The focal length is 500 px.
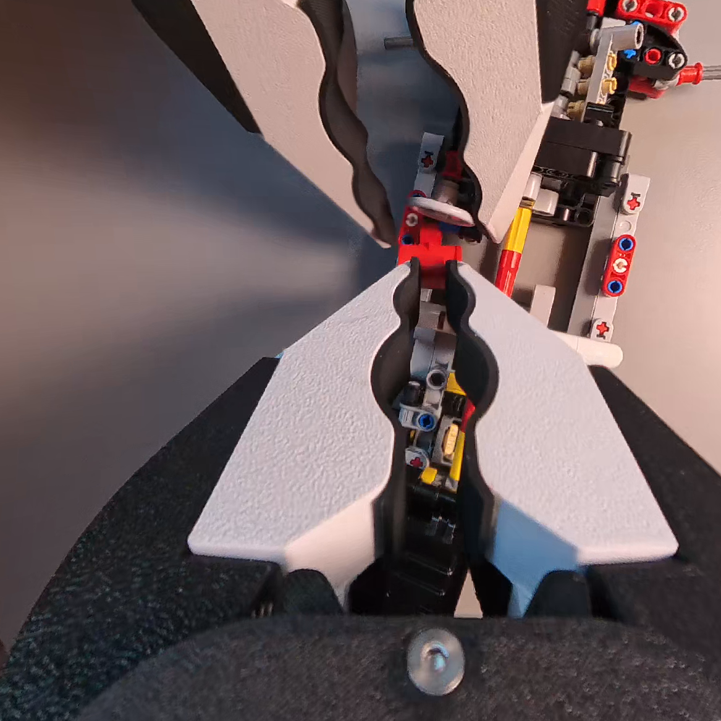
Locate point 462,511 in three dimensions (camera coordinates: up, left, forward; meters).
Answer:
(-0.024, -0.018, 0.082)

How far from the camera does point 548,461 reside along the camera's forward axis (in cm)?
7.4

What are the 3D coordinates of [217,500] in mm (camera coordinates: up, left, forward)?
(-19, 19, 76)

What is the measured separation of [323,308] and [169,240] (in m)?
0.077

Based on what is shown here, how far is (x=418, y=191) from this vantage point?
7.30 inches

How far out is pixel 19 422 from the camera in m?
0.266

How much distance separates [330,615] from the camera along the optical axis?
6.0 cm

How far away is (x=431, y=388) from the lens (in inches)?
7.10

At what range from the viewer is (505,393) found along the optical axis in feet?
0.282

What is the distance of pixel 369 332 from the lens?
0.342 ft

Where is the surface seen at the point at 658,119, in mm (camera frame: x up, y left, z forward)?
(97, -120, 174)

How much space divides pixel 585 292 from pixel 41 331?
245mm

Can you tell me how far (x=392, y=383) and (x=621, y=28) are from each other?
149mm

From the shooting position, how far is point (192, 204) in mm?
231

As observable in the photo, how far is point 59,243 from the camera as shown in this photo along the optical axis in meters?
0.250
